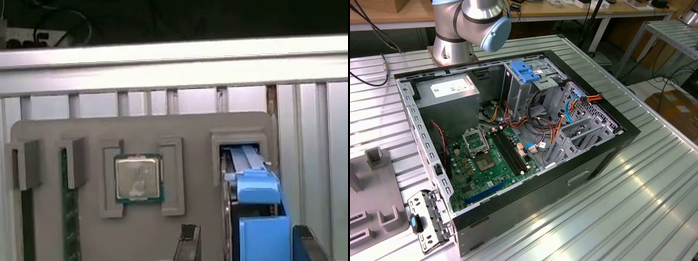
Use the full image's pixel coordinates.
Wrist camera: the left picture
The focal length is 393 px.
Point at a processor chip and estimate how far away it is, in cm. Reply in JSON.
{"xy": [136, 178], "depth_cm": 29.3}
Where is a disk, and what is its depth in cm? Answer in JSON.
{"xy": [256, 190], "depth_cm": 15.1}
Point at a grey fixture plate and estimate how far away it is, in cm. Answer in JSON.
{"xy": [105, 131], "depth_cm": 30.4}
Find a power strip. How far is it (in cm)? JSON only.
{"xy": [28, 33], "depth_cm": 112.4}
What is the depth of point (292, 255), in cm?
15.5
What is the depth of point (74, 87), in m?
0.314
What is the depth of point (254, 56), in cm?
31.3
